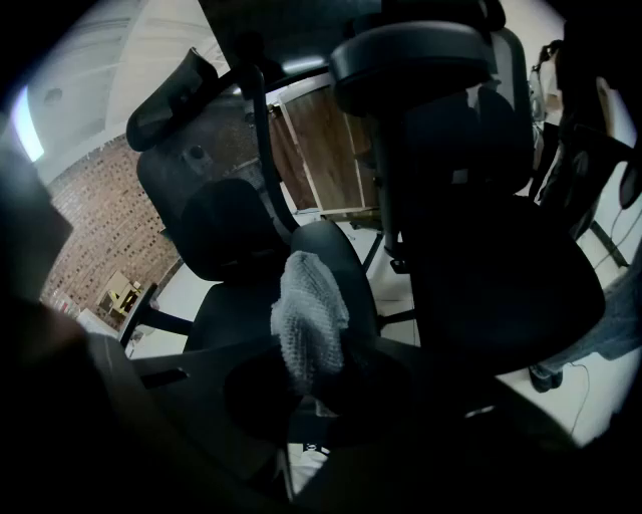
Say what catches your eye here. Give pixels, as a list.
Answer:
- grey knitted cloth (311, 319)

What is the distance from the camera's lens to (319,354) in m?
0.08

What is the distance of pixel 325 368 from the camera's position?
2.93 inches

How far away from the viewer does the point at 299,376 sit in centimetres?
6.6
